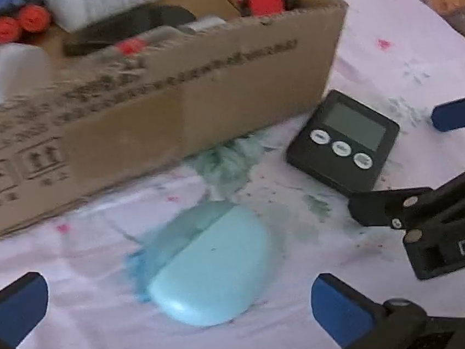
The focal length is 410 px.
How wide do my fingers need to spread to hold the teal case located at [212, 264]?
approximately 0.058 metres
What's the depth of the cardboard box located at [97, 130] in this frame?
approximately 0.167 metres
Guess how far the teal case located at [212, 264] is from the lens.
approximately 0.163 metres
